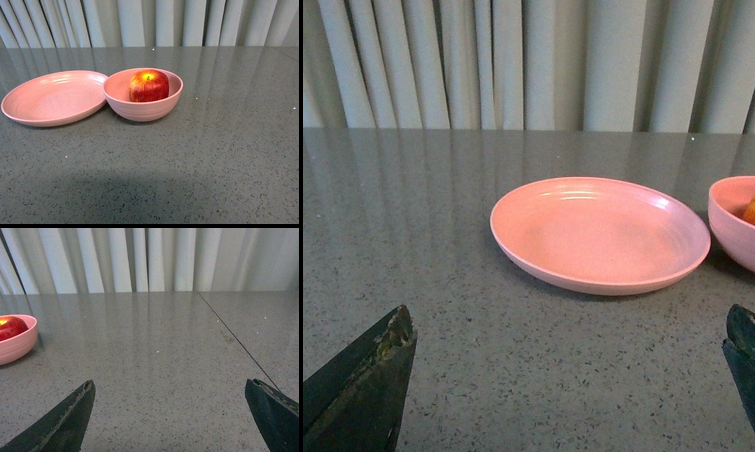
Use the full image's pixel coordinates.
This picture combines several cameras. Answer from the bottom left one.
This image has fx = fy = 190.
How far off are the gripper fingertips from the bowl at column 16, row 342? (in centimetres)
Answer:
About 29.6 cm
